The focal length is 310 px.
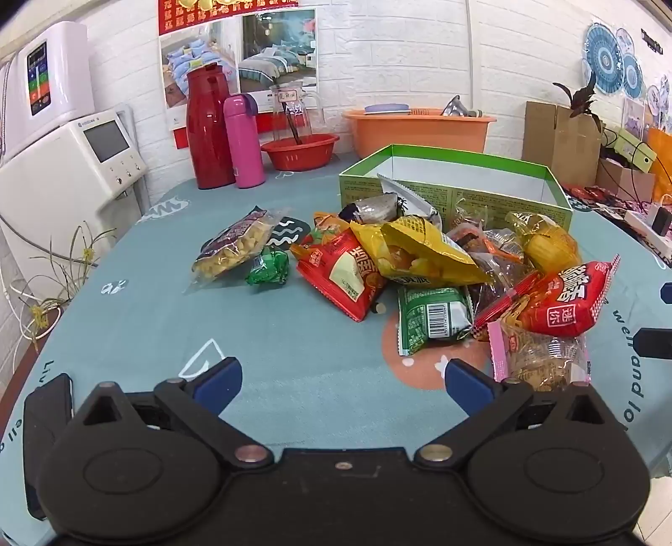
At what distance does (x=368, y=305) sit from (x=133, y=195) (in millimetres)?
773

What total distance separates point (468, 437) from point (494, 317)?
0.560ft

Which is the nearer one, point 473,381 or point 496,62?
point 473,381

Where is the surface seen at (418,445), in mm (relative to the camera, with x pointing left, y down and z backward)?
(-43, 92, -163)

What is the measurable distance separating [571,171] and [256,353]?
3.322 ft

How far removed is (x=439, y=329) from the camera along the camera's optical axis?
212 millimetres

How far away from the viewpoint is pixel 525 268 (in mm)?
227

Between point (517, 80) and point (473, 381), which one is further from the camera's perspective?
point (517, 80)

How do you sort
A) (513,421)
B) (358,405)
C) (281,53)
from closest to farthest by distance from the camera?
1. (513,421)
2. (358,405)
3. (281,53)

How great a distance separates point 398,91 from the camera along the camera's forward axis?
0.707 meters

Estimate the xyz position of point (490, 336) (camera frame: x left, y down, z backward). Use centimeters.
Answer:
(-10.0, 3.3, -19.6)

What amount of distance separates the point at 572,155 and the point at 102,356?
114.7 cm

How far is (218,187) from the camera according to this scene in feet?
2.108

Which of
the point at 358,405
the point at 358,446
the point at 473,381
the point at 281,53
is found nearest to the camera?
the point at 473,381

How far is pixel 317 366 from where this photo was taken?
0.722ft

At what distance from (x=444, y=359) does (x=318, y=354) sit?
0.305 ft

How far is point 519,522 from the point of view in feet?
0.116

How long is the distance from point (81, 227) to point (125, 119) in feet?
1.052

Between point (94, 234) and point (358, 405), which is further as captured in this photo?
point (94, 234)

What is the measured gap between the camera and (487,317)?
0.213 m

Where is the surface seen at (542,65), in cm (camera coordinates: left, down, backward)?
(-64.3, -72.1, -66.3)

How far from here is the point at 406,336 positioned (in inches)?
8.89

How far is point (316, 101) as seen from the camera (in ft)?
2.168
